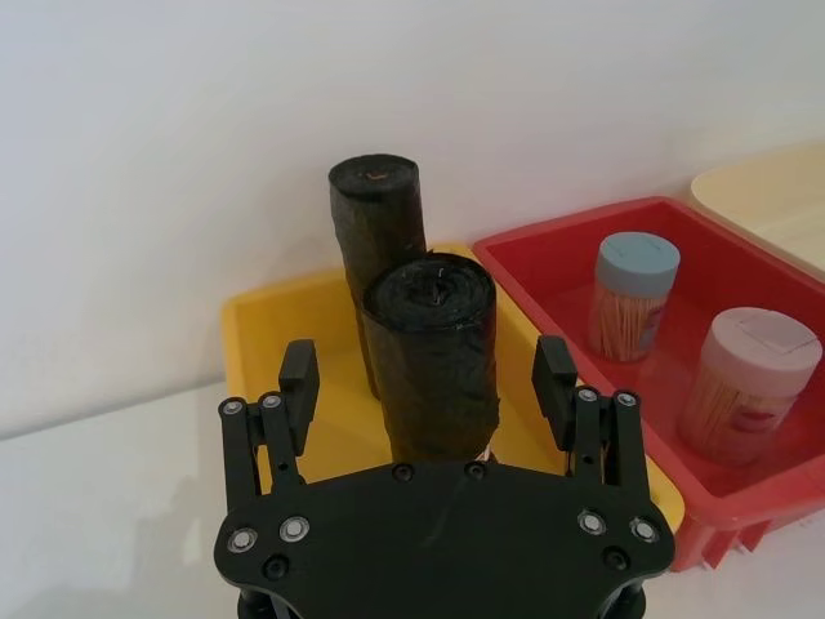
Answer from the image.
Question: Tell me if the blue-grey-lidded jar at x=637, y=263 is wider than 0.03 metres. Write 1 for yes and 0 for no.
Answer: 1

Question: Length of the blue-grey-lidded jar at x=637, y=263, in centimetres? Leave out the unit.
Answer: 9.4

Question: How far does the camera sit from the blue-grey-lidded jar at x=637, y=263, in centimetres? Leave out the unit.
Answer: 33.4

